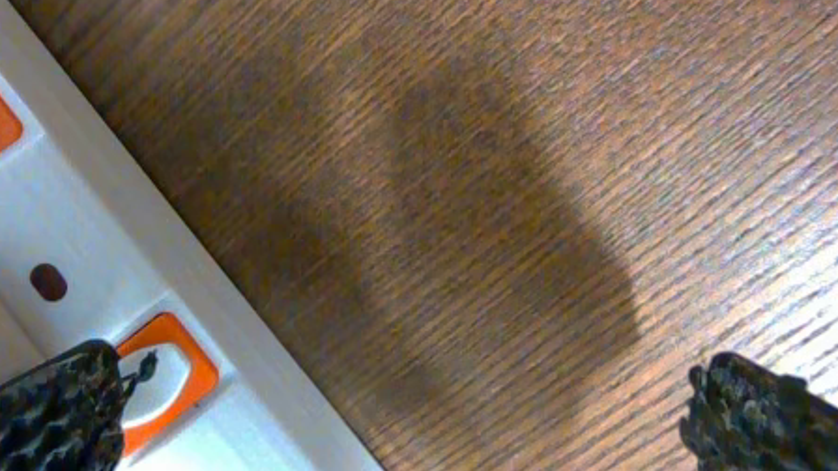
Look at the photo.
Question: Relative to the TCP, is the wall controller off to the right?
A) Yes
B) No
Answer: B) No

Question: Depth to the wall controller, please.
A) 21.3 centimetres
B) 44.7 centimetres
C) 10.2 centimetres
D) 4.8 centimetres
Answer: C) 10.2 centimetres

